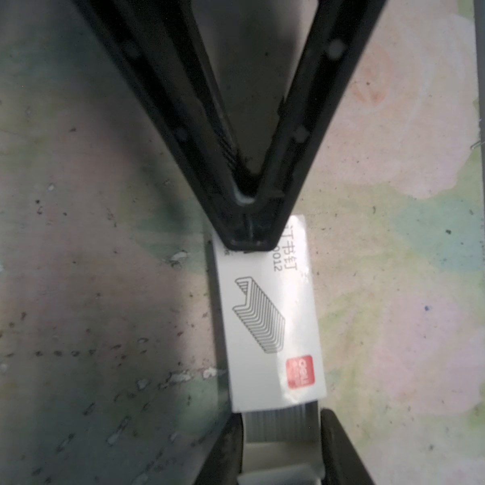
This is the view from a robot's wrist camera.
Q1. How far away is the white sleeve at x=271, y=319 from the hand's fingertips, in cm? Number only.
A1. 3.6

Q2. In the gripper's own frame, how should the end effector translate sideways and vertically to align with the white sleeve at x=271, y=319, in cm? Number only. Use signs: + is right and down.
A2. [-0.2, -3.5]

